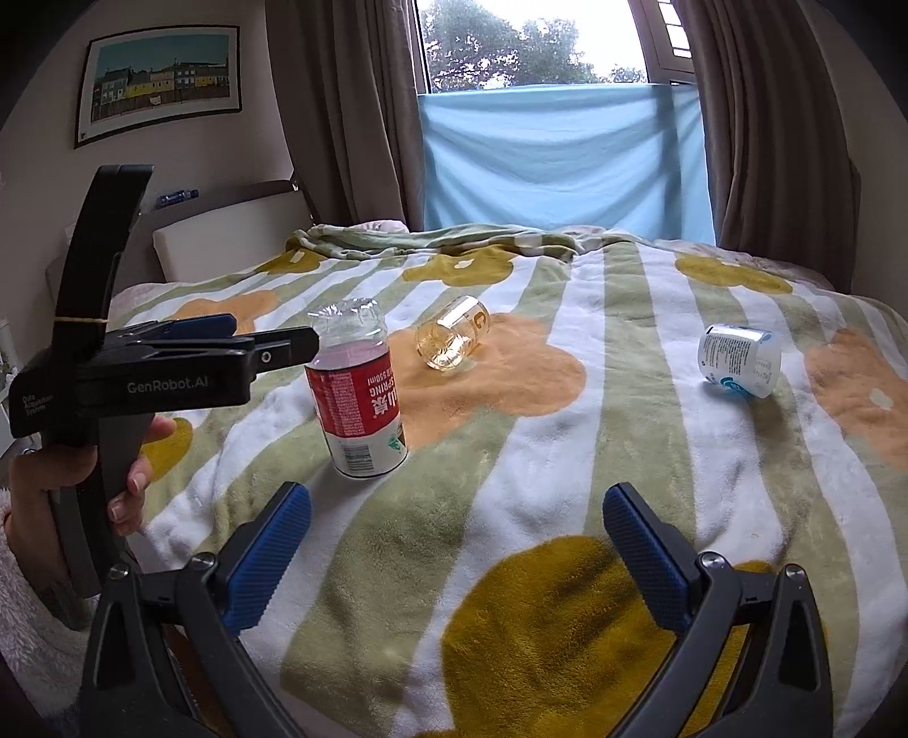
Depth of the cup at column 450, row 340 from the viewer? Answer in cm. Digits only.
35

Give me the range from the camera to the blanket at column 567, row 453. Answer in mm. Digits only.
216

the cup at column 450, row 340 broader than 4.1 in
No

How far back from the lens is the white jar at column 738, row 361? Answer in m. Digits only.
0.21

